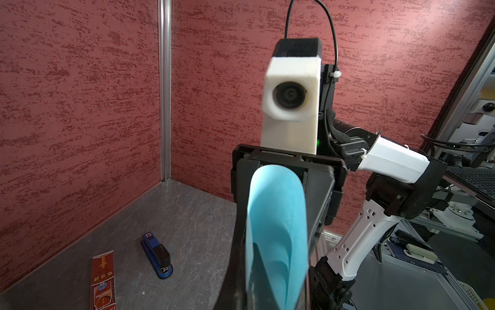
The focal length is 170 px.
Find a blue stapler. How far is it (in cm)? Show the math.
Pixel: (157, 253)
Edge pixels: (146, 232), (169, 276)
Span in the image = √((169 - 146)² + (276 - 232)²) = 50 px
Real span ≈ 15.0 cm
Distance = focal length · real span / span in the image = 170 · 15.0 / 50 = 51.0 cm
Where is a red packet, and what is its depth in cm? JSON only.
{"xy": [102, 264], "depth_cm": 48.7}
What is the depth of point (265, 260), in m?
0.089
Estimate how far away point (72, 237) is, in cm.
55.7
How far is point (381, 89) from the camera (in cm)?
58.0
